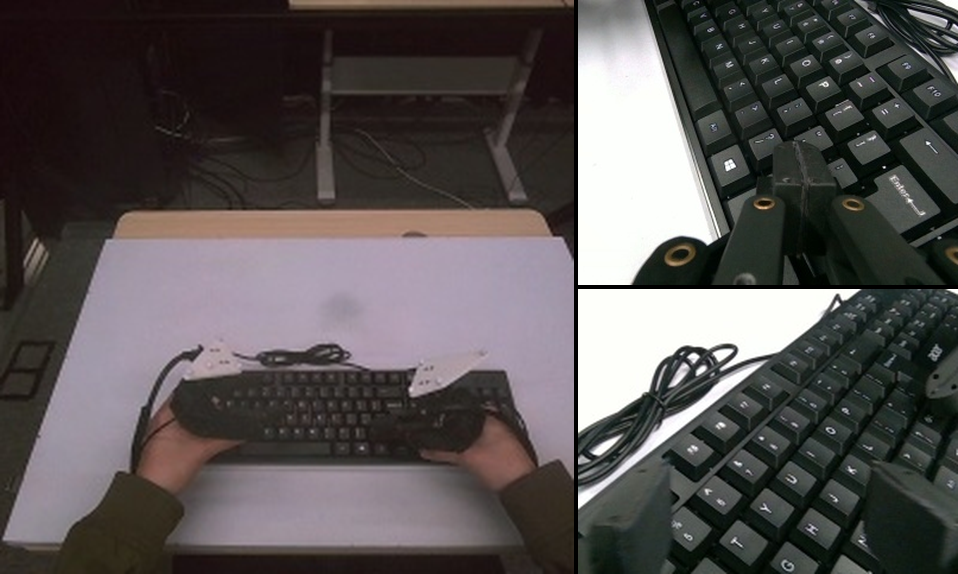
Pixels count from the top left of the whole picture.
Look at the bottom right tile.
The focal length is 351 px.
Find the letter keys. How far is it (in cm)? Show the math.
Pixel: (776, 512)
Edges: (755, 502), (786, 526)
Span in pixels = √((786 − 755)² + (526 − 502)²) = 39 px
Actual span ≈ 1.5 cm
Distance from the camera = focal length × actual span / span in pixels = 351 × 1.5 / 39 = 13.5 cm
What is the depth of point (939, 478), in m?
0.164
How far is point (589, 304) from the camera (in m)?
0.244
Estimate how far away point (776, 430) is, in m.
0.166
